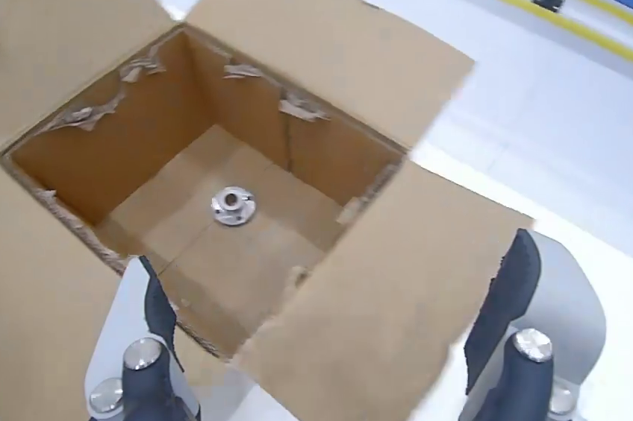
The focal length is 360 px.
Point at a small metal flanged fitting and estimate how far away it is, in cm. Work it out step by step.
Pixel: (234, 206)
Edges: (211, 206), (255, 206)
Apparent size = 255 - 211 = 44 px
Actual size ≈ 5.5 cm
Depth = focal length · actual size / apparent size = 360 · 5.5 / 44 = 45.0 cm
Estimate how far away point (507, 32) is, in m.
1.62
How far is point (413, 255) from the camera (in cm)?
27.9
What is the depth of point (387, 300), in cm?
26.3
